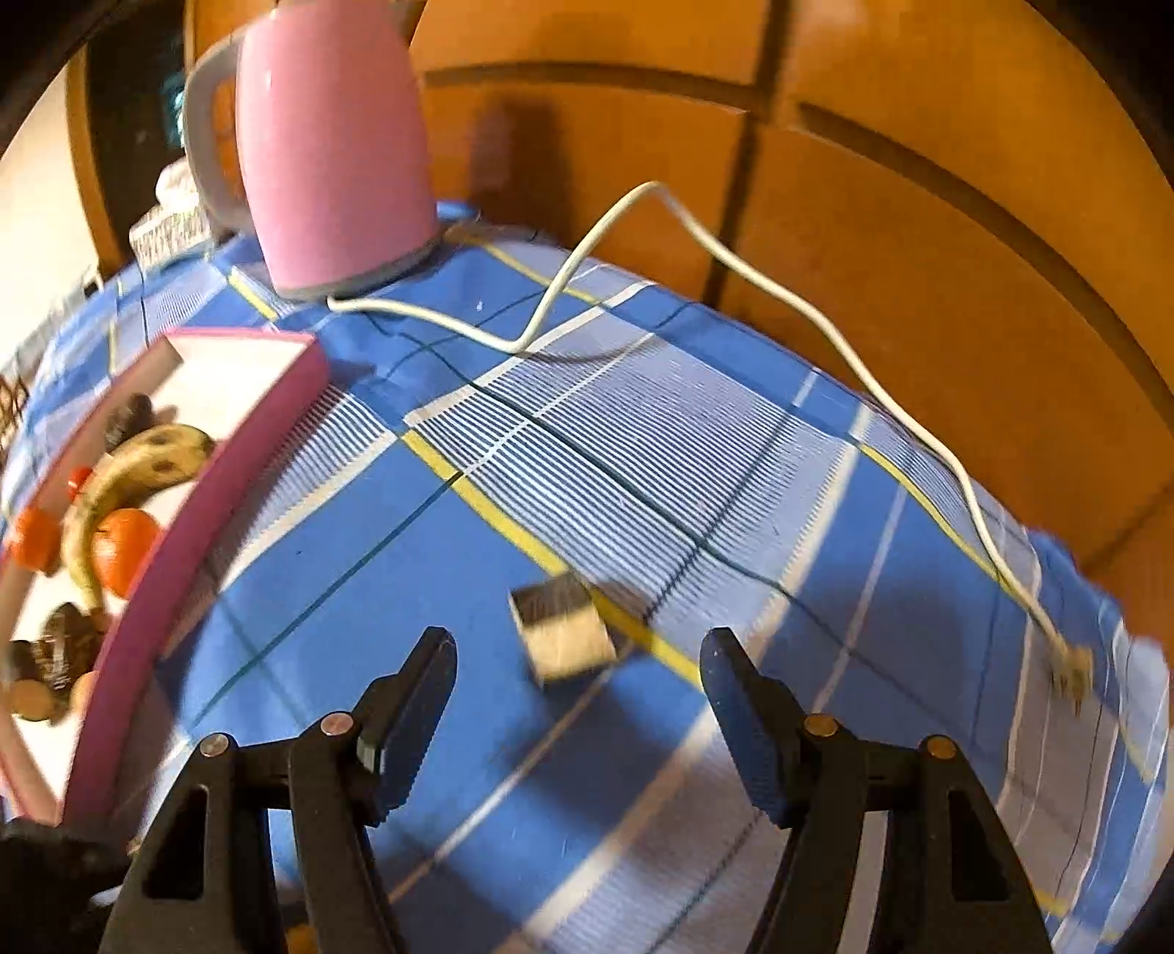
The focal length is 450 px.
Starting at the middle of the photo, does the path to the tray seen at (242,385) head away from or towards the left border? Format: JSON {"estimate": "towards"}
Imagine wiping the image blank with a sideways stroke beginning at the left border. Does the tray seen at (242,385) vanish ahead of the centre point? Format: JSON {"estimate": "yes"}
